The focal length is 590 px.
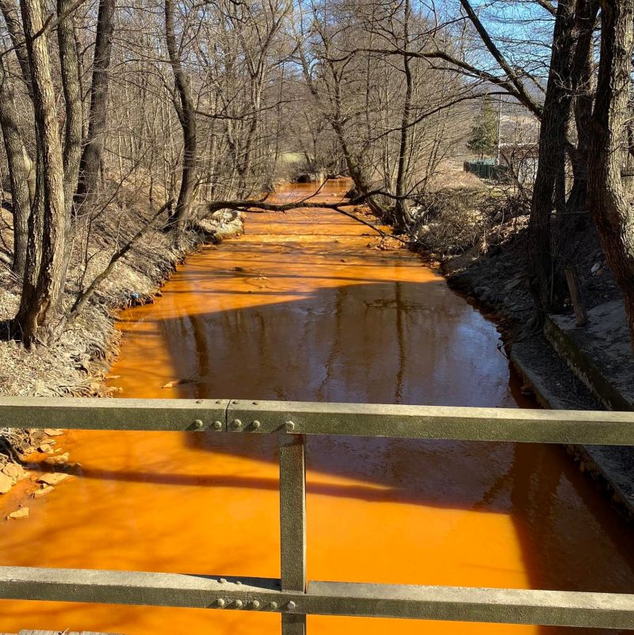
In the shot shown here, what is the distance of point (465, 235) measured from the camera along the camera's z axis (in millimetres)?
17250

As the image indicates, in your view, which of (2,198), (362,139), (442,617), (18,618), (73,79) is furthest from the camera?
(362,139)

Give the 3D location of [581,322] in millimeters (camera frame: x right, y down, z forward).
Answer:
(3920, 71, 8789)

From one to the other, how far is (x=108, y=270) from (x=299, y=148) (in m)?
27.5

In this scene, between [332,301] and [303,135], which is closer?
[332,301]

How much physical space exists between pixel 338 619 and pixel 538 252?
293 inches

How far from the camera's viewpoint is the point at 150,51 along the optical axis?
610 inches

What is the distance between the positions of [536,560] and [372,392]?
3779 millimetres

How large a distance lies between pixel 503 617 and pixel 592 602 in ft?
0.91

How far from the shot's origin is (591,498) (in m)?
5.94

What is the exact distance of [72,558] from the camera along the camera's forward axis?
16.4ft

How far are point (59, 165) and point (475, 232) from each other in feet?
39.1

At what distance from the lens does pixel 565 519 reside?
5.59 metres

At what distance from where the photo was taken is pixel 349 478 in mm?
6234

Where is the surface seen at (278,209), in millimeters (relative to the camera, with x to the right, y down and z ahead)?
(-750, -2104, 11570)

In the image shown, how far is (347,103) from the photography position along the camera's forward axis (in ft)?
69.3

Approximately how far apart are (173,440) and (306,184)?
38.0 metres

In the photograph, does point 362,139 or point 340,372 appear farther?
point 362,139

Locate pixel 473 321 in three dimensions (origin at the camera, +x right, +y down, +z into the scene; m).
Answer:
(3.18, 0.08, 12.04)

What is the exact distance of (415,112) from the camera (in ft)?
49.2

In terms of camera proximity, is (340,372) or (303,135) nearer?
(340,372)

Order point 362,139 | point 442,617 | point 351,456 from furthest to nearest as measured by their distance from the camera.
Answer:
1. point 362,139
2. point 351,456
3. point 442,617

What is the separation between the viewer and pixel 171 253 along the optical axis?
16.8 metres
